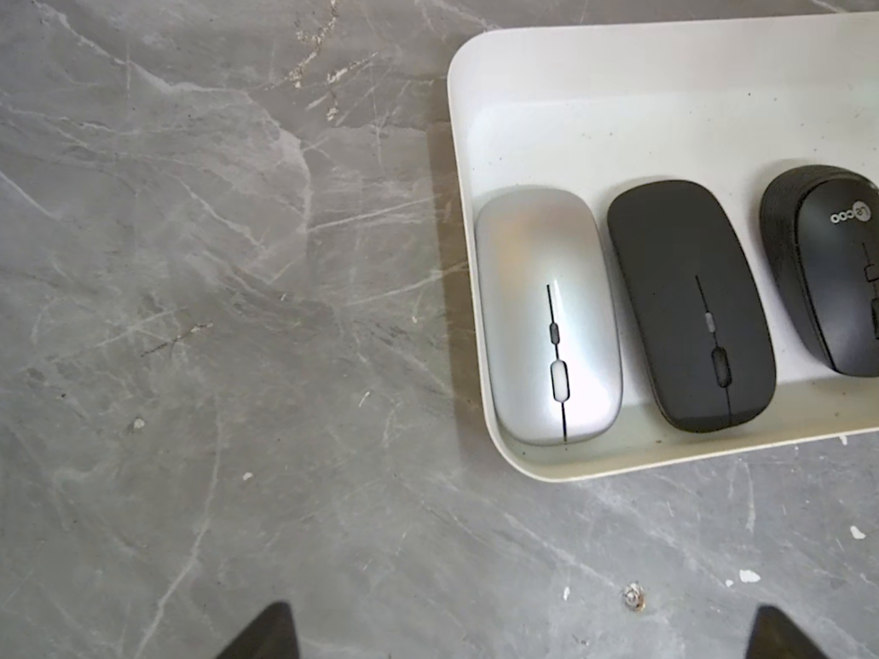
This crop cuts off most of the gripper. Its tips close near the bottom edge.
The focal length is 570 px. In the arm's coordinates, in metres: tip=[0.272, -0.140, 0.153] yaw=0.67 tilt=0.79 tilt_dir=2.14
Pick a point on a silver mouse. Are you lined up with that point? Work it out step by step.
Silver mouse: pixel (546, 284)
Spot straight below the gripper: (475, 566)
Error right in the image ≈ 0.027 m
Error up in the image ≈ 0.107 m
Image right, in the arm's axes = (cos(yaw), sin(yaw)) = (cos(0.67), sin(0.67)) = (0.784, 0.621)
Image up, in the arm's axes = (-sin(yaw), cos(yaw)) = (-0.621, 0.784)
Move = error right × image right + error up × image up = 0.027 × (0.784, 0.621) + 0.107 × (-0.621, 0.784) = (-0.045, 0.101) m
New position = tip + move = (0.272, -0.140) + (-0.045, 0.101) = (0.227, -0.039) m
Distance to move = √((-0.045)² + 0.101²) = 0.111 m
Lined up (within 0.02 m)? 0.111 ≥ 0.02, so no
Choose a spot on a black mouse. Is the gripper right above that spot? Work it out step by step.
Black mouse: pixel (688, 277)
Spot straight below the gripper: (475, 566)
Error right in the image ≈ 0.090 m
Error up in the image ≈ 0.112 m
Image right, in the arm's axes = (cos(yaw), sin(yaw)) = (cos(0.67), sin(0.67)) = (0.784, 0.621)
Image up, in the arm's axes = (-sin(yaw), cos(yaw)) = (-0.621, 0.784)
Move = error right × image right + error up × image up = 0.090 × (0.784, 0.621) + 0.112 × (-0.621, 0.784) = (0.001, 0.144) m
New position = tip + move = (0.272, -0.140) + (0.001, 0.144) = (0.273, 0.004) m
Distance to move = √(0.001² + 0.144²) = 0.144 m
Lined up (within 0.02 m)? 0.144 ≥ 0.02, so no
